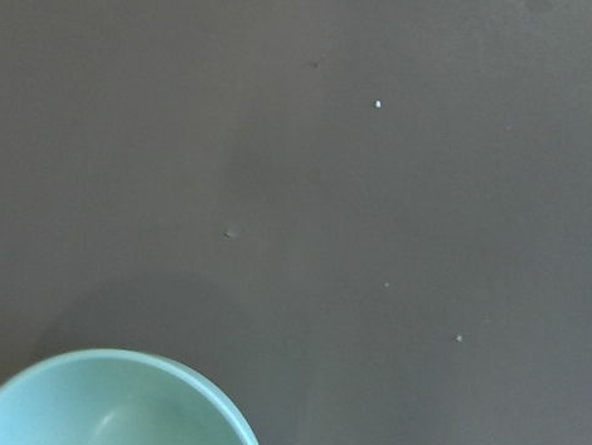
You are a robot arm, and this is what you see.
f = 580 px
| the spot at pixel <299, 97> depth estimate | 30.4 cm |
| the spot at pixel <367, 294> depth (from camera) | 29.6 cm |
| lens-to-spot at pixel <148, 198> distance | 31.0 cm |
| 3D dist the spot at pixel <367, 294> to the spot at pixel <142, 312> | 11.6 cm |
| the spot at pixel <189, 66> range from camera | 31.1 cm |
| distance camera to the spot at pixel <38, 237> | 31.5 cm |
